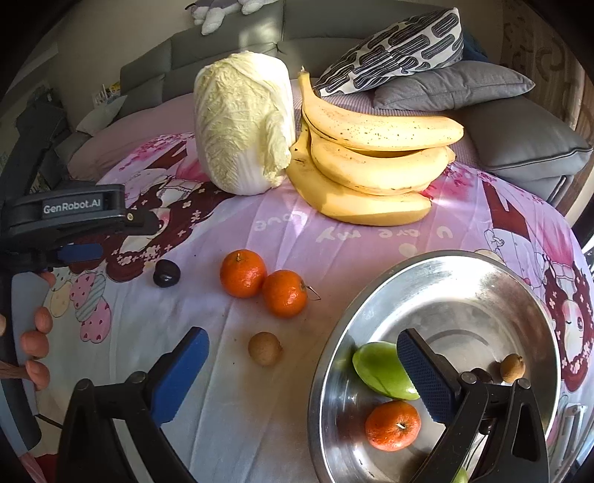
- Toward the green fruit near [376, 361]: must the small brown fruit near [264, 349] shift left or right in the frame?
- Right.
- Assuming the small brown fruit near [264, 349] stays put, should the pink cartoon-printed cloth near [240, 426] be carried down or up in the picture to reach it?
- Up.
- Where is the steel bowl near [475, 312] relative to the green fruit near [376, 361] in the image, left or right?
- Right.
- As the image shows it, is the green fruit near [376, 361] left or right of the pink cartoon-printed cloth near [240, 426]?
- Right.
- With the pink cartoon-printed cloth near [240, 426] as the fixed target, is the steel bowl near [475, 312] moved down or up in the image?
- Down.
- In the robot's view, is the small brown fruit near [264, 349] narrower than 3.7 cm?
- Yes.
